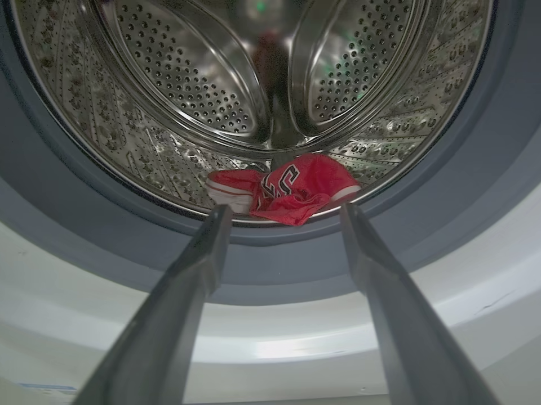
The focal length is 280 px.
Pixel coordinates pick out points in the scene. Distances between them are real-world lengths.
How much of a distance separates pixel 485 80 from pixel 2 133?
11.32 inches

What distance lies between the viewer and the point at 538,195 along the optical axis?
0.157 metres

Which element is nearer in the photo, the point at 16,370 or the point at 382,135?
the point at 16,370

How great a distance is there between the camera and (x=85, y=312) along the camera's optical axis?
0.253 m

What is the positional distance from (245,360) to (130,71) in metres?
0.482

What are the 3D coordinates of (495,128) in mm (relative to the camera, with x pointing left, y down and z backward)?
(-132, -44, -150)

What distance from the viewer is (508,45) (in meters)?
0.134

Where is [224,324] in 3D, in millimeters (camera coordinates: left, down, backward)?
(45, 117, -272)

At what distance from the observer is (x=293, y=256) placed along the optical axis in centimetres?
24.8

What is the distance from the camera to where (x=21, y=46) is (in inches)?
7.12

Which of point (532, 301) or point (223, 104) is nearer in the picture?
point (532, 301)

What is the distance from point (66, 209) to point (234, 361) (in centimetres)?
20.9

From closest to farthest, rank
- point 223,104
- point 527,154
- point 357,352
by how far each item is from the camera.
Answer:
point 527,154
point 357,352
point 223,104

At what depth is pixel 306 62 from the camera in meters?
0.462

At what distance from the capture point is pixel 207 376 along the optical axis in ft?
1.058

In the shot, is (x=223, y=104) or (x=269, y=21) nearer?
(x=269, y=21)

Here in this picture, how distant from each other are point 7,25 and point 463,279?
370mm

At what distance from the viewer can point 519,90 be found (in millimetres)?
132

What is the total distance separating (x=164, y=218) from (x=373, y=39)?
432 mm

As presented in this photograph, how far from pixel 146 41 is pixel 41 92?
321mm

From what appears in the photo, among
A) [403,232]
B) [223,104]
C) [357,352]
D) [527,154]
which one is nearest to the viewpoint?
[527,154]

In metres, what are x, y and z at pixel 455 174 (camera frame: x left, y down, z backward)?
(-0.126, -0.019, -0.179)

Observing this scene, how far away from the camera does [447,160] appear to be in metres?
0.188
